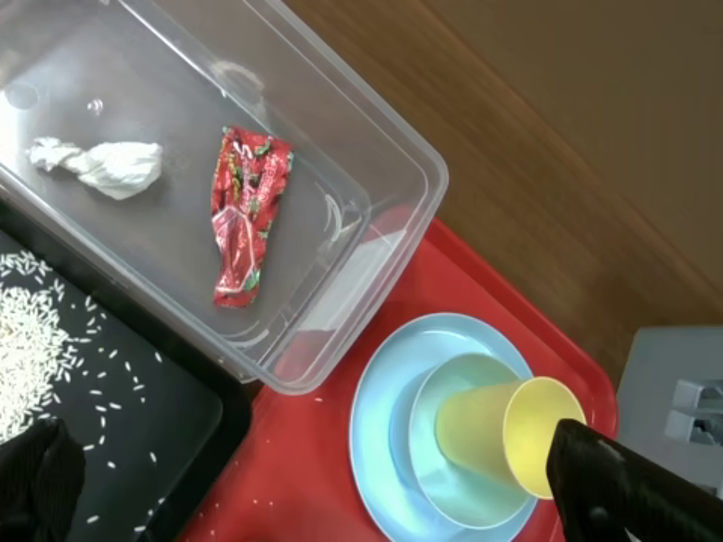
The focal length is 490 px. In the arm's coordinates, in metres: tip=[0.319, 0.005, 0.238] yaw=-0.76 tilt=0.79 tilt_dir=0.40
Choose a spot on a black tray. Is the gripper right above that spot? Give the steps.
Black tray: pixel (189, 423)
Going straight down, the gripper lands at: (170, 409)
Offset right in the picture: about 0.012 m
Offset up in the picture: about -0.008 m
Picture right, in the arm's axes = (cos(yaw), sin(yaw)) = (cos(-0.76), sin(-0.76)) = (0.725, -0.689)
Picture up, in the arm's axes = (-sin(yaw), cos(yaw)) = (0.689, 0.725)
Move = offset right * picture right + offset up * picture up = 0.012 * (0.725, -0.689) + (-0.008) * (0.689, 0.725) = (0.003, -0.014) m
Goal = tip + move = (0.319, 0.005) + (0.003, -0.014) = (0.322, -0.009) m
Distance to move = sqrt(0.003^2 + (-0.014)^2) = 0.014 m
Lined up (within 0.02 m)? 0.014 < 0.02, so yes
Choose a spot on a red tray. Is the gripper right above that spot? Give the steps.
Red tray: pixel (282, 497)
Going straight down, the gripper lands at: (170, 409)
Offset right in the picture: about 0.078 m
Offset up in the picture: about -0.057 m
Picture right, in the arm's axes = (cos(yaw), sin(yaw)) = (cos(-0.76), sin(-0.76)) = (0.725, -0.689)
Picture up, in the arm's axes = (-sin(yaw), cos(yaw)) = (0.689, 0.725)
Move = offset right * picture right + offset up * picture up = 0.078 * (0.725, -0.689) + (-0.057) * (0.689, 0.725) = (0.017, -0.095) m
Goal = tip + move = (0.319, 0.005) + (0.017, -0.095) = (0.336, -0.090) m
Distance to move = sqrt(0.017^2 + (-0.095)^2) = 0.097 m
Lined up (within 0.02 m)? 0.097 >= 0.02, so no
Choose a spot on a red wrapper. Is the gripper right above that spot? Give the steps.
Red wrapper: pixel (256, 155)
Going straight down, the gripper lands at: (170, 409)
Offset right in the picture: about 0.045 m
Offset up in the picture: about 0.182 m
Picture right, in the arm's axes = (cos(yaw), sin(yaw)) = (cos(-0.76), sin(-0.76)) = (0.725, -0.689)
Picture up, in the arm's axes = (-sin(yaw), cos(yaw)) = (0.689, 0.725)
Move = offset right * picture right + offset up * picture up = 0.045 * (0.725, -0.689) + 0.182 * (0.689, 0.725) = (0.158, 0.101) m
Goal = tip + move = (0.319, 0.005) + (0.158, 0.101) = (0.477, 0.106) m
Distance to move = sqrt(0.158^2 + 0.101^2) = 0.188 m
Lined up (within 0.02 m)? 0.188 >= 0.02, so no
